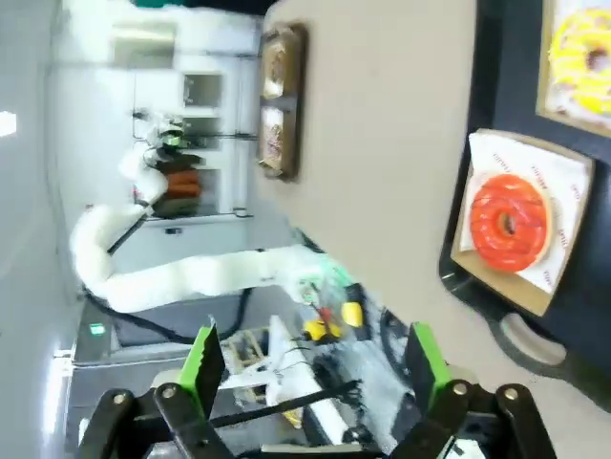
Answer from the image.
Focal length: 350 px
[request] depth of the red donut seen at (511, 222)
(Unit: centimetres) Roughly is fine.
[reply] 29 cm
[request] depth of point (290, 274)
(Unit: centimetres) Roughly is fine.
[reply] 101 cm
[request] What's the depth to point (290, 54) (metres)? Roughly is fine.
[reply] 0.72 m
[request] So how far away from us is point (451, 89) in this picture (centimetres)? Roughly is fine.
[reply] 37 cm
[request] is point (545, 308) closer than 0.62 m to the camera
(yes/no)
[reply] yes
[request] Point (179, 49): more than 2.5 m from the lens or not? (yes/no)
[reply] yes
